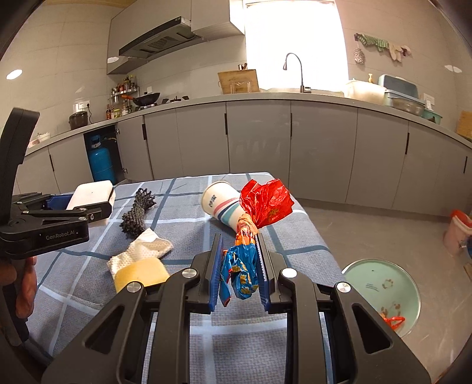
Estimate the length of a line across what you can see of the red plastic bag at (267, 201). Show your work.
Actual span ≈ 5.9 cm
Endpoints: (251, 179), (280, 219)
Span in pixels = √((280 - 251)² + (219 - 179)²) = 49 px
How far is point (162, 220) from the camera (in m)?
0.329
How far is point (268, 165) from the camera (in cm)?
120.2
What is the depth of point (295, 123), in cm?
101.3
